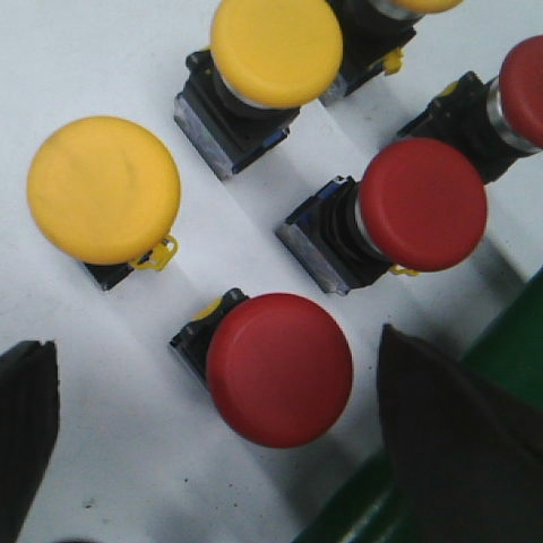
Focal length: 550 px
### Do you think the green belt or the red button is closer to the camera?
The red button.

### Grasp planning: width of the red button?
About 3.8 cm.

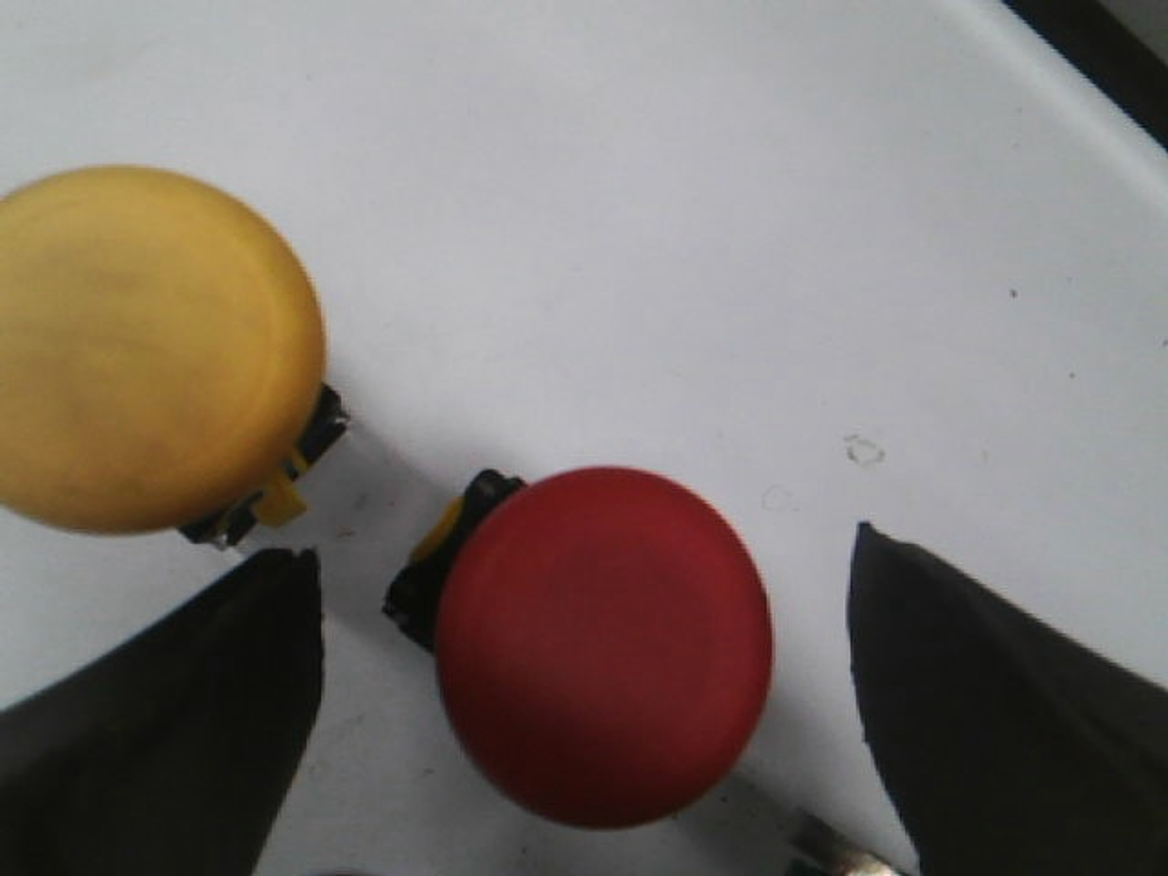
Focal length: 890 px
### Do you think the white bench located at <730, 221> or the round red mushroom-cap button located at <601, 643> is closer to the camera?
The round red mushroom-cap button.

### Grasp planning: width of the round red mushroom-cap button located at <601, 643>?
About 3.8 cm.

